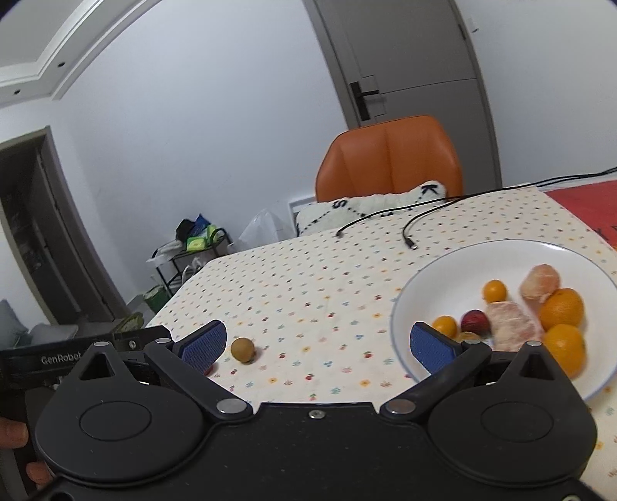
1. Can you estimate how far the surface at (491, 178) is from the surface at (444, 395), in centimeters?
Estimated: 186.1 centimeters.
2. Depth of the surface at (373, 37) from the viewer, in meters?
1.260 meters, roughly.
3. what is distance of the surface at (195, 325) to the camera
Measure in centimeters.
I'd say 38.4 centimeters.
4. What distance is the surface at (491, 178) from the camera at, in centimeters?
Depth: 151.0 centimeters.
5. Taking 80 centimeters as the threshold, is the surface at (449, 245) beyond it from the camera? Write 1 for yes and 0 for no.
0
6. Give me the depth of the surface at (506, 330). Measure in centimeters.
Its depth is about 18.4 centimeters.
